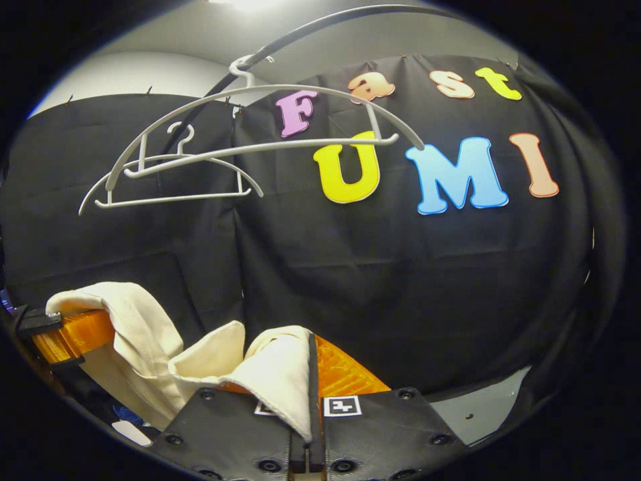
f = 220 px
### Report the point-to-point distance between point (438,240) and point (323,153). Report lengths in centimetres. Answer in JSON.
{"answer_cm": 61.2}

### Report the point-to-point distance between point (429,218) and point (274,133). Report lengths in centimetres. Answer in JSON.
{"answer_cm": 87.5}

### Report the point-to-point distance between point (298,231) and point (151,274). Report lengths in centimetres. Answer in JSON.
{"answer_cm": 63.7}

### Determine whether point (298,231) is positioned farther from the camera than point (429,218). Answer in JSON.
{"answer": true}

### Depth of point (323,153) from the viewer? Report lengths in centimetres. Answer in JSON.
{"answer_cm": 86.6}

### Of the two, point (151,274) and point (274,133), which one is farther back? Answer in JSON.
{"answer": "point (274,133)"}

